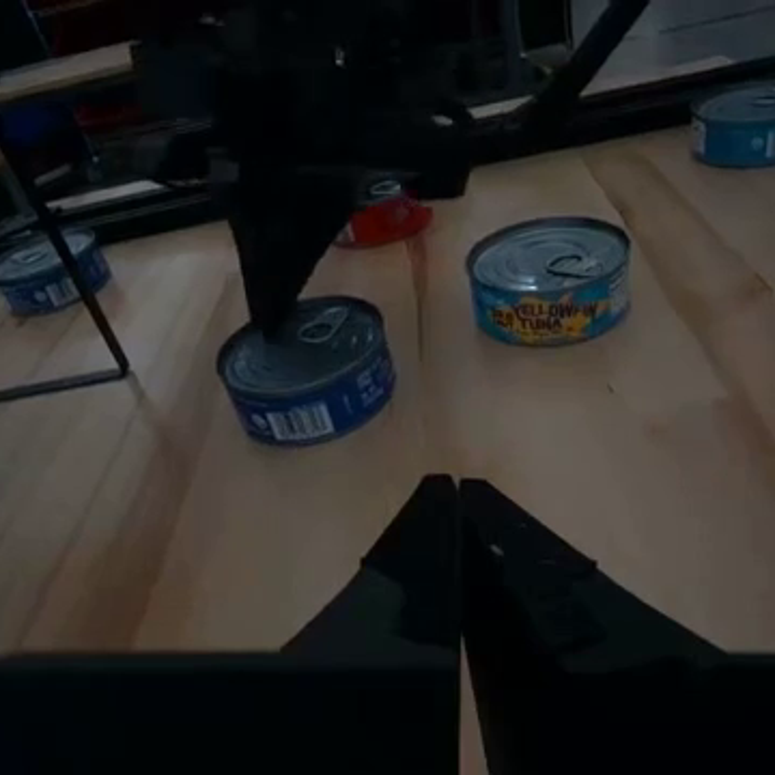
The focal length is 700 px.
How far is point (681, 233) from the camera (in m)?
0.420
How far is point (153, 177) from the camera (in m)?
0.373
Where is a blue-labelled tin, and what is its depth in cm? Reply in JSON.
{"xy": [306, 377], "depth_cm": 31.7}
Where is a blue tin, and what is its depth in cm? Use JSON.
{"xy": [29, 276], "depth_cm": 50.1}
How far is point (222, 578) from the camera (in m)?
0.272
